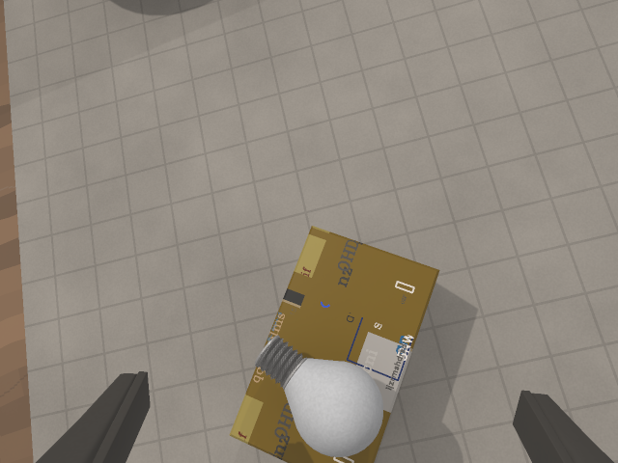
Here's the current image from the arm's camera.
which of the bulb near (325, 398) and the box near (343, 323) does the camera see from farther away box
depth of the point at (85, 176)
(Unit: inches) Number only. 8.7
Could you tell me how far apart the point at (525, 41) and the bulb near (325, 398) really are? (Unit: inches) Number only. 6.6
